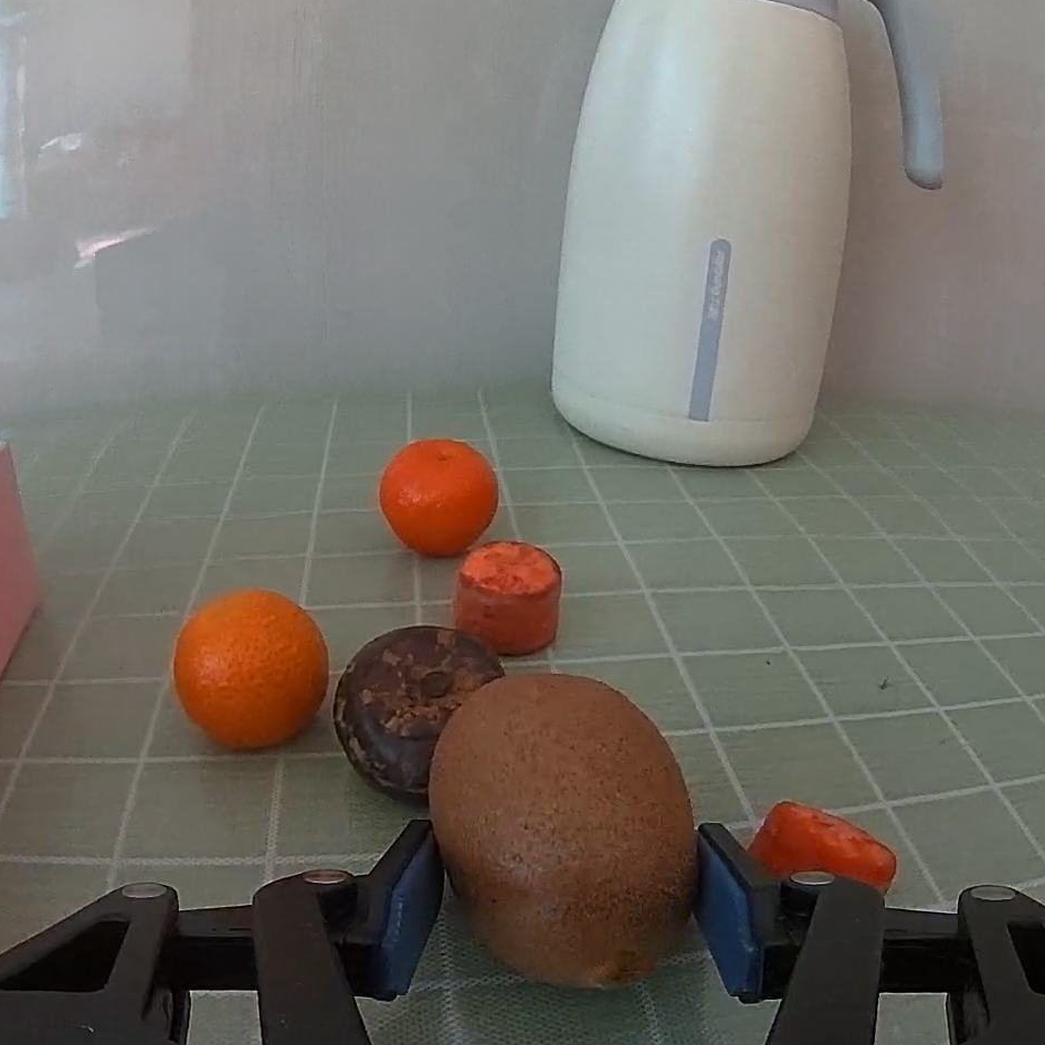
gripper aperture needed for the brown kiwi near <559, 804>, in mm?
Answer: Close to 42 mm.
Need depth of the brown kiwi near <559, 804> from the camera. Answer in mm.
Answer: I'd estimate 125 mm.
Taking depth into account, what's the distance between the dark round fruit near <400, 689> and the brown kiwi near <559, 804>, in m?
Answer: Close to 0.069 m.
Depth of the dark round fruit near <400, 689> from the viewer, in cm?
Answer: About 18.2 cm from the camera.
